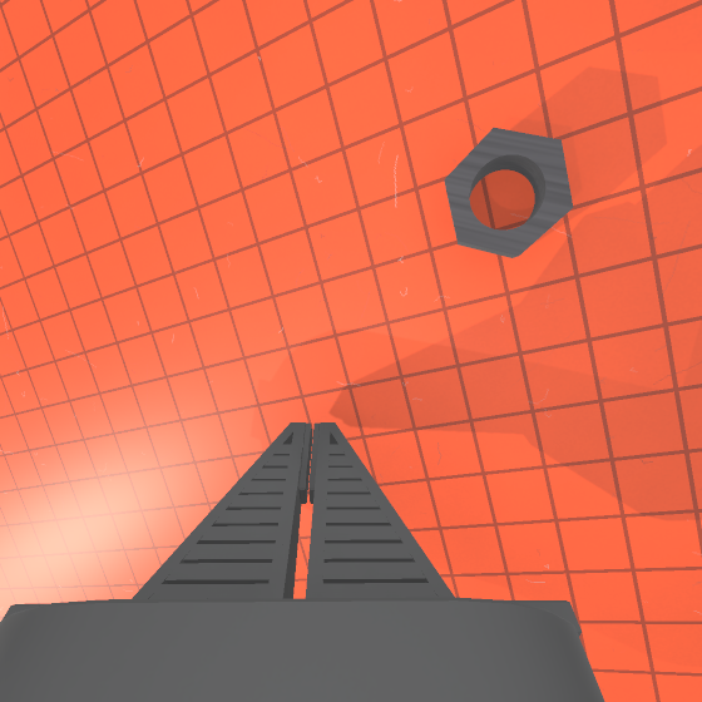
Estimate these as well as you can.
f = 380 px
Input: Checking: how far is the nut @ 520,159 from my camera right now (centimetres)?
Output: 8.9 centimetres.
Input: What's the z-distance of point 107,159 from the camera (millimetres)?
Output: 132 millimetres.
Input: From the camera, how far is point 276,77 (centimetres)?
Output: 11.1 centimetres.
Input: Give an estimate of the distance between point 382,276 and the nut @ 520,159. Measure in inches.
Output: 1.8 inches.
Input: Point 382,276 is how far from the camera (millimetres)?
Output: 114 millimetres.
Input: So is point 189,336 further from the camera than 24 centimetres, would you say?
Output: No.
